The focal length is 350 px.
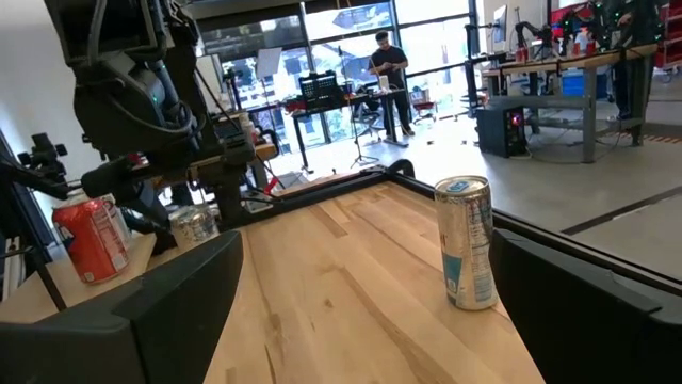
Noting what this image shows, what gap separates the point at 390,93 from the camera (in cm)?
396.3

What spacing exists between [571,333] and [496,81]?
13.589ft

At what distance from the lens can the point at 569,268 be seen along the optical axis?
76mm

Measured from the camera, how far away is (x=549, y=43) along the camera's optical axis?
118.49 inches

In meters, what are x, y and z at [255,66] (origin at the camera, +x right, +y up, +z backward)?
(-0.928, 1.381, -3.760)

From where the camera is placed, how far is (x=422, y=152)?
4.06m

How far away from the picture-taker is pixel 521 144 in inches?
129.28

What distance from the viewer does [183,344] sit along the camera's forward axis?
0.07 metres

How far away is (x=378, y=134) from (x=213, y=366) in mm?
4181

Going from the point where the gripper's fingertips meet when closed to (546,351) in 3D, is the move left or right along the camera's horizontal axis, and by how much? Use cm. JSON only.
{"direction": "right", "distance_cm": 3.8}

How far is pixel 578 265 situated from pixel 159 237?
74.6cm

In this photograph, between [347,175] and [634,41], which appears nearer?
[347,175]

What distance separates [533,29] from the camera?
3104 millimetres

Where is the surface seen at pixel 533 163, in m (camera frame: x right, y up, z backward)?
(1.750, 0.270, -3.123)

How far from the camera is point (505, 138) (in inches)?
127.30

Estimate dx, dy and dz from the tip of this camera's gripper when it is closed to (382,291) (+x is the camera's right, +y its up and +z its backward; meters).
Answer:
(0.041, -0.103, -0.321)

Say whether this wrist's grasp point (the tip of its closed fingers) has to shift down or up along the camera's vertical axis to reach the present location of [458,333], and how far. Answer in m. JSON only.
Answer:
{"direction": "down", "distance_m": 0.120}

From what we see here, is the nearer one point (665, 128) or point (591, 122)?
point (591, 122)

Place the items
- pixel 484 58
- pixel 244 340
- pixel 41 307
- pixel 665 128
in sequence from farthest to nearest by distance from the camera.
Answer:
pixel 484 58
pixel 665 128
pixel 41 307
pixel 244 340

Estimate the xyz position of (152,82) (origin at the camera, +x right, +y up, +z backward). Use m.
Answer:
(-0.163, 0.096, -0.299)

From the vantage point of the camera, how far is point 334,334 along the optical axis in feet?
1.23

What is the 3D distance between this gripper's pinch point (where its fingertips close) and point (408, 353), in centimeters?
26.4

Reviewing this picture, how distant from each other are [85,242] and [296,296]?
30.9 centimetres

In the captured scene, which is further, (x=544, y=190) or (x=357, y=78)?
(x=357, y=78)

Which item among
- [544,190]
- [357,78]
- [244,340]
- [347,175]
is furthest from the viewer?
[357,78]

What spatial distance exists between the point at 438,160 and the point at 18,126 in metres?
3.76

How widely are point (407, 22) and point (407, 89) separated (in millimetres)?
884
